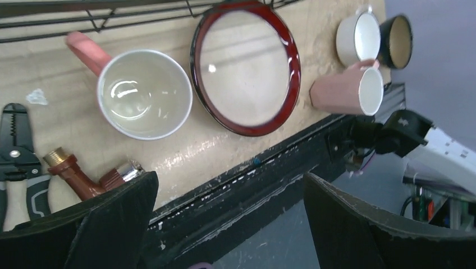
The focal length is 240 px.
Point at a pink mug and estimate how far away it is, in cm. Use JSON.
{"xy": [346, 92], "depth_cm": 41.7}
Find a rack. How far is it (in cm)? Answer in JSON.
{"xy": [33, 21], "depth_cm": 24.2}
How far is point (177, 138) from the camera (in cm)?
34.2
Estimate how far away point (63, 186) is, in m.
0.27
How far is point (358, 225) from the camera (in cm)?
7.8
